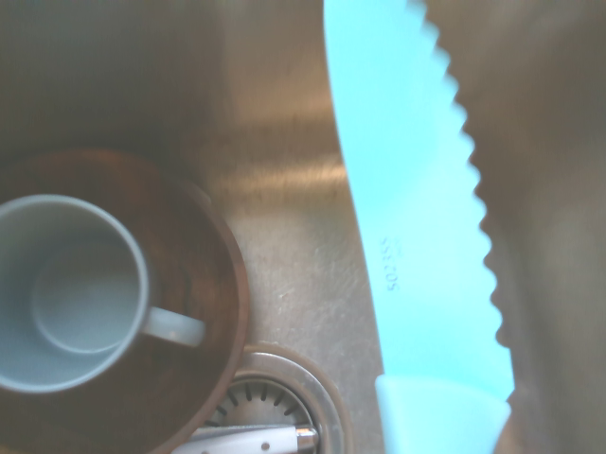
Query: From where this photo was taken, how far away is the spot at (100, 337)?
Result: 0.334 m
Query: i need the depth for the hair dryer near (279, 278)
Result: I can't tell, because I don't see any hair dryer.
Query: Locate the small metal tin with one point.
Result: No small metal tin in view, so I can't say.
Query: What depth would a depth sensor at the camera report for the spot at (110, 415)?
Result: 0.332 m
